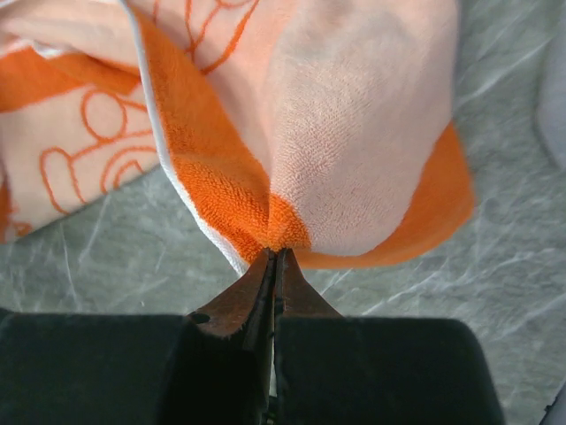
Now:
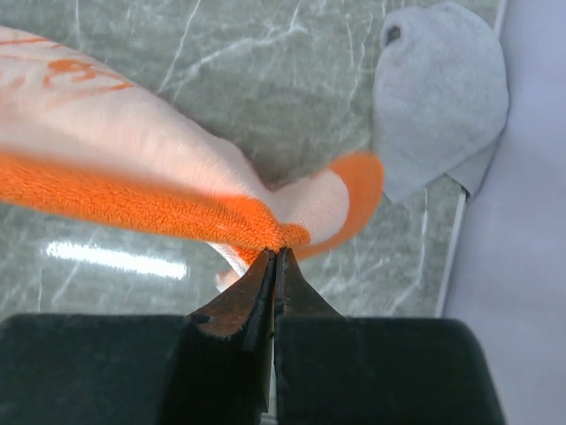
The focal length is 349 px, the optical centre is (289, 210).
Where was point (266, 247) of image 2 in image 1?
moved
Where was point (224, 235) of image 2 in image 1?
moved
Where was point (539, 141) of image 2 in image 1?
out of view
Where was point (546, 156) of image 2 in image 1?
out of view
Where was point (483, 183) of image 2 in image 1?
out of view
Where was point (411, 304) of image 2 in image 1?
[554, 320]
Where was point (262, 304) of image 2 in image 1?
on the gripper
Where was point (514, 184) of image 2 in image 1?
out of view
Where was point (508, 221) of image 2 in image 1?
out of view
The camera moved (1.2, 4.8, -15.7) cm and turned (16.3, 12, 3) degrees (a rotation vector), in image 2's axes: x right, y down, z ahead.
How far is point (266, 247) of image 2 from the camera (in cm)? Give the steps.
Same point in image 1: it moved, so can't triangulate
Depth ≈ 14.1 cm
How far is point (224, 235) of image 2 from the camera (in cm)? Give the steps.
Same point in image 1: it moved, so can't triangulate
Depth ≈ 14.8 cm
